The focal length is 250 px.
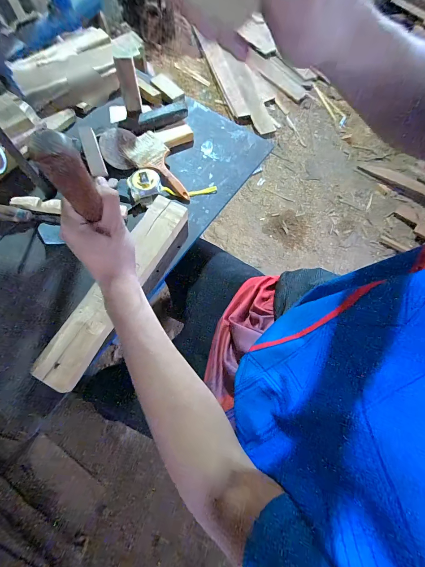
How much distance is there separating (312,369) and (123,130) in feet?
2.032

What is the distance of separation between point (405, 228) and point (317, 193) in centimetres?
53.2

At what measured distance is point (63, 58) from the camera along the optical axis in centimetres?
60.8

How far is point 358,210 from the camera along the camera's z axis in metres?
1.543

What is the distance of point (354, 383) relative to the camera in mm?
229

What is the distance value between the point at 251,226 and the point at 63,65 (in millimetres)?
1056

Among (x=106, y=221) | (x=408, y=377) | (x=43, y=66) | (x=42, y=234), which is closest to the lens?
(x=408, y=377)

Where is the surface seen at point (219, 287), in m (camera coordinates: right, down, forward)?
(0.016, 0.010, 0.574)

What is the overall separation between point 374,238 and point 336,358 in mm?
1455

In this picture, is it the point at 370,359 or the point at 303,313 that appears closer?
the point at 370,359

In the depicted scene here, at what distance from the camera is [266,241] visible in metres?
1.429

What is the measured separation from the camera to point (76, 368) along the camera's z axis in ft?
1.350

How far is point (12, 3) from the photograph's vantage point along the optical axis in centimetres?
36.2

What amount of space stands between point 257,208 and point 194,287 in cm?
110.0

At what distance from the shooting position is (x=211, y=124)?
667 millimetres

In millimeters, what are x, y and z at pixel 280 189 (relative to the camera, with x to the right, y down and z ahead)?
(426, -582, 1586)

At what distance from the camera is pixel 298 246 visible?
1.407m

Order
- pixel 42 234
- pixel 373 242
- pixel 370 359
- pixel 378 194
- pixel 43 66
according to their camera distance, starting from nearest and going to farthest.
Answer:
pixel 370 359 < pixel 42 234 < pixel 43 66 < pixel 373 242 < pixel 378 194

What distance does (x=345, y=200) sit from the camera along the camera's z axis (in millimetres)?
1563

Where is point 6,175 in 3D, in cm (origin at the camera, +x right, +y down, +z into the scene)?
(-43.4, -22.8, 53.7)

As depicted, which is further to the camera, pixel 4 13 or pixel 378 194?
pixel 378 194

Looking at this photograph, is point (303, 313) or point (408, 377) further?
point (303, 313)

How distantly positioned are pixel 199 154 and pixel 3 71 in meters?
0.375
